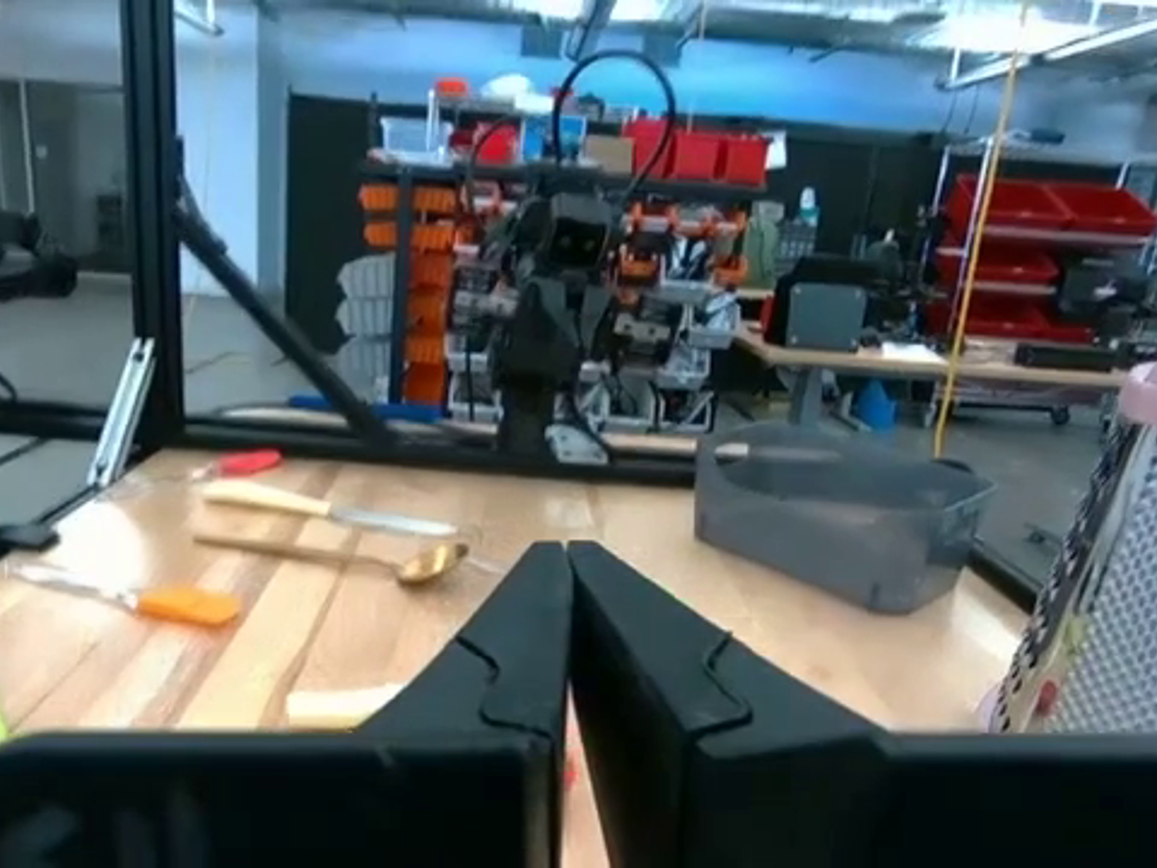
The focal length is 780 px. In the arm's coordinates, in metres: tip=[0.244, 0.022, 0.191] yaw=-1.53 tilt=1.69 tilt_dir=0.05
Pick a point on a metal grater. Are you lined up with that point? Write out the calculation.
Metal grater: pixel (1134, 661)
Where the gripper would land if it went straight down: below the image
Gap right in the image: about 0.251 m
Gap up in the image: about 0.176 m
Image right, in the arm's axes = (cos(yaw), sin(yaw)) = (cos(-1.53), sin(-1.53)) = (0.041, -0.999)
Image up, in the arm's axes = (-sin(yaw), cos(yaw)) = (0.999, 0.041)
Move = gap right * image right + gap up * image up = 0.251 * (0.041, -0.999) + 0.176 * (0.999, 0.041) = (0.186, -0.244) m
Goal = tip + move = (0.244, 0.022) + (0.186, -0.244) = (0.430, -0.222) m
Distance to move = sqrt(0.186^2 + (-0.244)^2) = 0.307 m
Lined up (within 0.02 m)? 0.307 >= 0.02, so no
